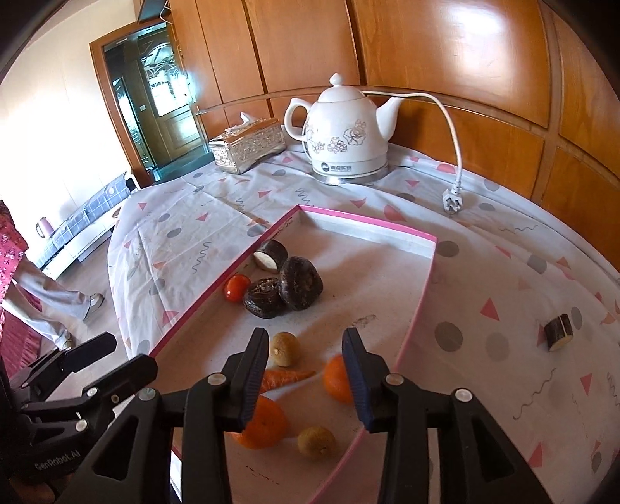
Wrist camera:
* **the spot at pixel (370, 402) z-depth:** 2.7 inches
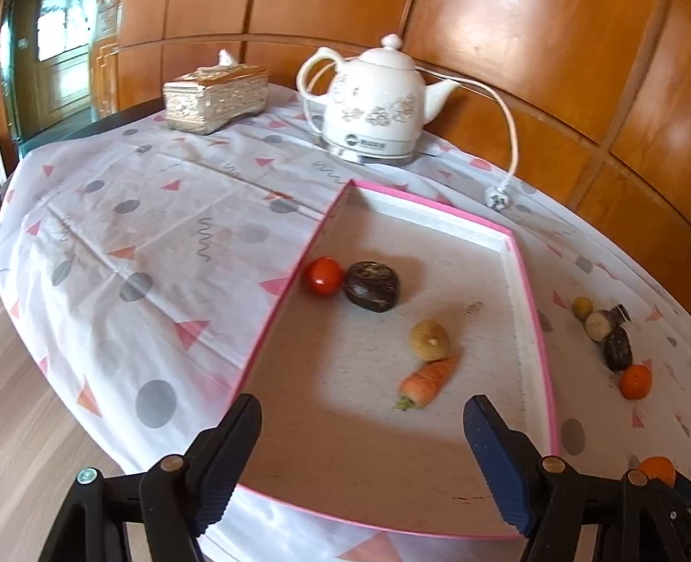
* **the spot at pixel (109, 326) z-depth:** 7.4 inches
